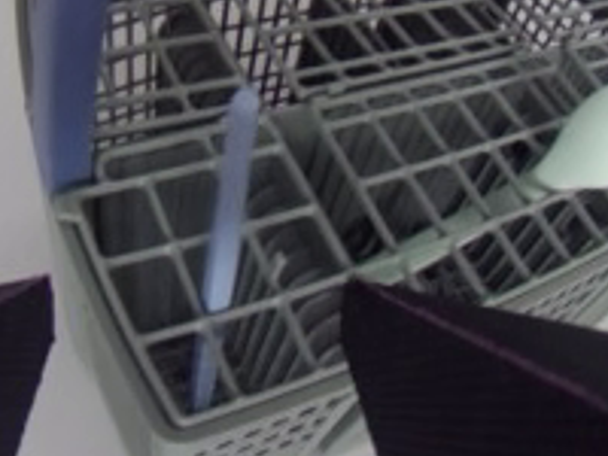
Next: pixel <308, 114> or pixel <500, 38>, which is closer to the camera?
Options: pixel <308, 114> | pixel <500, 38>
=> pixel <308, 114>
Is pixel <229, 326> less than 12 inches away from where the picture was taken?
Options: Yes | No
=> Yes
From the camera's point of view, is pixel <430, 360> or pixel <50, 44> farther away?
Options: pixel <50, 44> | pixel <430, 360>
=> pixel <50, 44>
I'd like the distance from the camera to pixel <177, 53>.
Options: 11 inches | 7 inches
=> 7 inches
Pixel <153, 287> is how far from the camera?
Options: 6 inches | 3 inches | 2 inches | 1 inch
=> 6 inches
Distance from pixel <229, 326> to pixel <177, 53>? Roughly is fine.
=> 3 inches.
